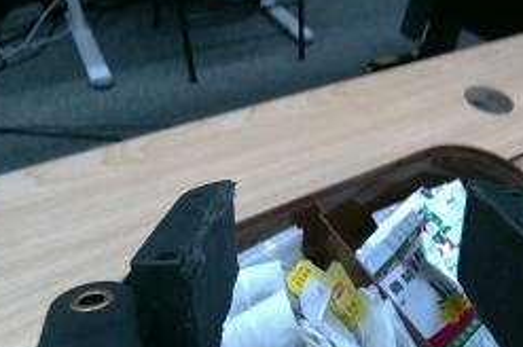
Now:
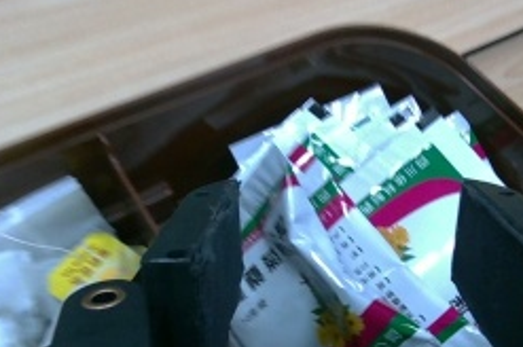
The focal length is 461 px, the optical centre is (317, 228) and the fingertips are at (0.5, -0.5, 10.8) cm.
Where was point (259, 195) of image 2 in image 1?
[400, 239]
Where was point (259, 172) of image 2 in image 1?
[401, 225]
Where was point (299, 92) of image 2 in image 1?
[410, 182]
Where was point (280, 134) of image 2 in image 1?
[403, 206]
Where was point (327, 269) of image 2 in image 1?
[448, 276]
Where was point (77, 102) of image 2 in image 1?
[258, 188]
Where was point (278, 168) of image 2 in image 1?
[414, 222]
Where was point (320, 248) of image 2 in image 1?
[442, 265]
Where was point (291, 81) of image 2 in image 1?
[400, 175]
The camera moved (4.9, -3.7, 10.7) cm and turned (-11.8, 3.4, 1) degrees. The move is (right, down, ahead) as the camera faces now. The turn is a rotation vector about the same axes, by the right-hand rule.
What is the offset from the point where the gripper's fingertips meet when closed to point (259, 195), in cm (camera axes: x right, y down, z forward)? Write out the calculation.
Same point in image 1: (400, 239)
Lens distortion: small
With the camera's turn undone = (400, 239) rotated by (11.8, -3.4, -1) degrees = (372, 142)
Parallax in x = 372 - 259 = 113 px
Pixels from centre = 372 - 317 = 55 px
Depth = (focal length * move right - pixels from centre * move ahead) / parallax = (461 * 4.9 - 55 * 10.7) / 113 = (2258.9 - 588.5) / 113 = 1670.4 / 113 = 14.8 cm
Right of the camera = (x - centre x) * depth / focal length = (259 - 317) * 14.8 / 461 = -1.9 cm
Down from the camera = (y - centre y) * depth / focal length = (195 - 228) * 14.8 / 461 = -1.1 cm
From the fingertips = (right, down, depth) - fingertips = (-1.9, -1.1, 14.8) - (0.5, -0.5, 10.8) = (-2.4, -0.6, 4.0) cm
Between the fingers? no
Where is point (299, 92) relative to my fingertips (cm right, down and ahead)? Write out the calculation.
Same point in image 1: (410, 182)
Lens distortion: small
With the camera's turn undone = (410, 182) rotated by (11.8, -3.4, -1) degrees = (383, 82)
Parallax in x = 383 - 299 = 84 px
Pixels from centre = 383 - 317 = 66 px
Depth = (focal length * move right - pixels from centre * move ahead) / parallax = (461 * 4.9 - 66 * 10.7) / 84 = (2258.9 - 706.2) / 84 = 1552.7 / 84 = 18.5 cm
Right of the camera = (x - centre x) * depth / focal length = (299 - 317) * 18.5 / 461 = -0.7 cm
Down from the camera = (y - centre y) * depth / focal length = (92 - 228) * 18.5 / 461 = -5.5 cm
From the fingertips = (right, down, depth) - fingertips = (-0.7, -5.5, 18.5) - (0.5, -0.5, 10.8) = (-1.2, -5.0, 7.7) cm
Between the fingers? no
